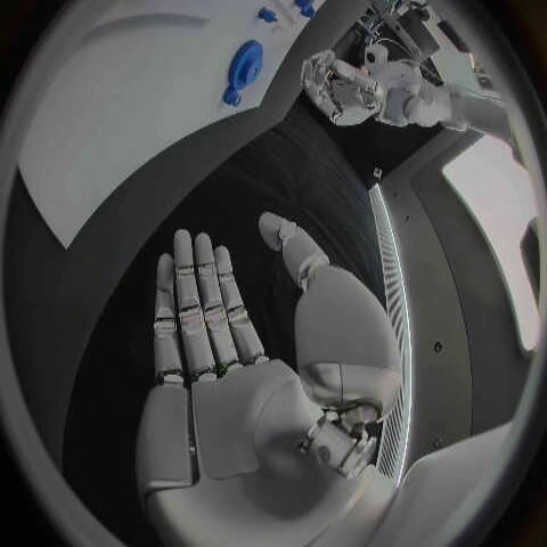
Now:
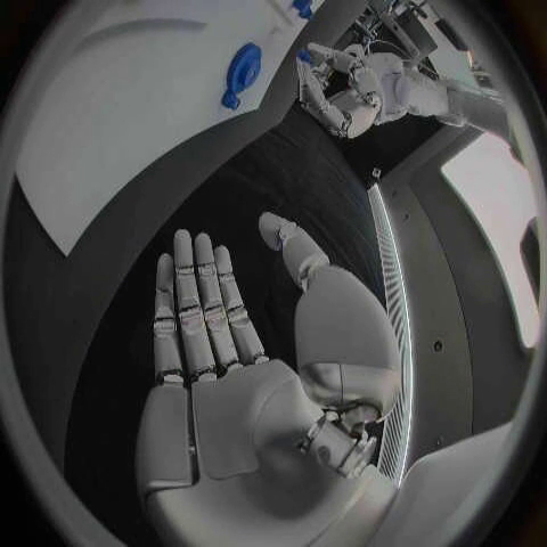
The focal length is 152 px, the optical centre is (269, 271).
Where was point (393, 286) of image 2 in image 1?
[393, 285]
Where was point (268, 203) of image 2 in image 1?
[268, 203]
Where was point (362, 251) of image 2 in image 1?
[363, 251]
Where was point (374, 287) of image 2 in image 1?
[374, 287]
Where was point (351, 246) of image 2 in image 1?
[352, 246]
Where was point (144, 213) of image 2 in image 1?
[143, 210]
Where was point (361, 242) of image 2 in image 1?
[362, 242]
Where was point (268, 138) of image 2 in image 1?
[269, 137]
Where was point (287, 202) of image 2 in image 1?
[288, 201]
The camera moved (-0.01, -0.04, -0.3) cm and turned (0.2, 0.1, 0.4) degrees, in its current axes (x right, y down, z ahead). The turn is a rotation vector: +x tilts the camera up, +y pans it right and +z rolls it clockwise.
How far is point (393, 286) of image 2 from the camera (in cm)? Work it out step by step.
Same point in image 1: (393, 285)
Lens distortion: too large to triangulate
Depth by eye ≈ 125.2 cm
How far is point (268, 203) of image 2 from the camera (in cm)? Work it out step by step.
Same point in image 1: (268, 203)
Lens distortion: too large to triangulate
Depth by eye ≈ 81.4 cm
